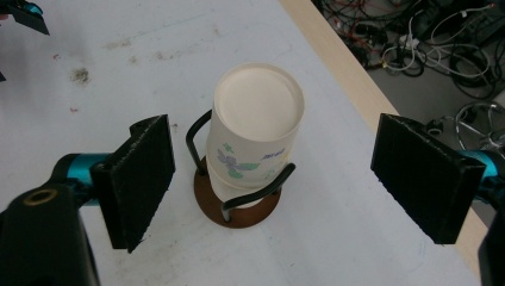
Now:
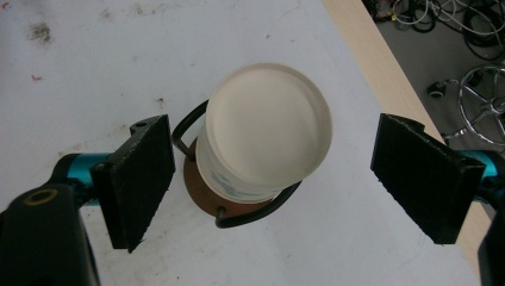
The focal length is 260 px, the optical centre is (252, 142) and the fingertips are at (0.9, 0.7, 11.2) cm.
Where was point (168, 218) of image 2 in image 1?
[178, 228]
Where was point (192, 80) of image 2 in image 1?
[202, 108]
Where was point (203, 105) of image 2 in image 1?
[208, 113]
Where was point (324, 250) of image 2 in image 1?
[326, 259]
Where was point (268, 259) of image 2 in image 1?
[273, 268]
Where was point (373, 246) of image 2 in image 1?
[374, 255]
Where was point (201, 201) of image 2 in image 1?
[210, 212]
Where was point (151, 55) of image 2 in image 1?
[168, 90]
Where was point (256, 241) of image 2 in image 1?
[261, 250]
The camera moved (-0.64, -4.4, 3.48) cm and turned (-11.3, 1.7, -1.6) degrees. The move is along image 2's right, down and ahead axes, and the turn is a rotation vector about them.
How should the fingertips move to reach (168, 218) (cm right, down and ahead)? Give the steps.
Match in image 1: (178, 228)
Lens distortion: small
Without the rotation = (178, 228) rotated by (11.3, -1.7, 1.6) degrees = (171, 172)
Parallax in y = 172 - 218 = -46 px
Pixels from centre = 172 - 142 = 30 px
Depth = (focal length * move down - pixels from centre * move ahead) / parallax = (260 * (-4.4) - 30 * 3.48) / (-46) = (-1144 - 104.4) / (-46) = -1248.4 / (-46) = 27.1 cm
Right of the camera = (x - centre x) * depth / focal length = (168 - 252) * 27.1 / 260 = -8.8 cm
Down from the camera = (y - centre y) * depth / focal length = (218 - 142) * 27.1 / 260 = 7.9 cm
Offset = (right, down, depth) - fingertips = (-8.8, 7.9, 27.1) - (0.9, 0.7, 11.2) = (-9.7, 7.2, 15.9) cm
Would the fingertips close on that exact spot? no
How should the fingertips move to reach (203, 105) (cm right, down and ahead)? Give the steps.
Match in image 1: (208, 113)
Lens distortion: small
Without the rotation = (208, 113) rotated by (11.3, -1.7, 1.6) degrees = (200, 57)
Parallax in y = 57 - 105 = -48 px
Pixels from centre = 57 - 142 = -85 px
Depth = (focal length * move down - pixels from centre * move ahead) / parallax = (260 * (-4.4) - (-85) * 3.48) / (-48) = (-1144 - (-295.8)) / (-48) = -848.2 / (-48) = 17.7 cm
Right of the camera = (x - centre x) * depth / focal length = (203 - 252) * 17.7 / 260 = -3.3 cm
Down from the camera = (y - centre y) * depth / focal length = (105 - 142) * 17.7 / 260 = -2.5 cm
Offset = (right, down, depth) - fingertips = (-3.3, -2.5, 17.7) - (0.9, 0.7, 11.2) = (-4.2, -3.2, 6.5) cm
Would the fingertips close on that exact spot? no
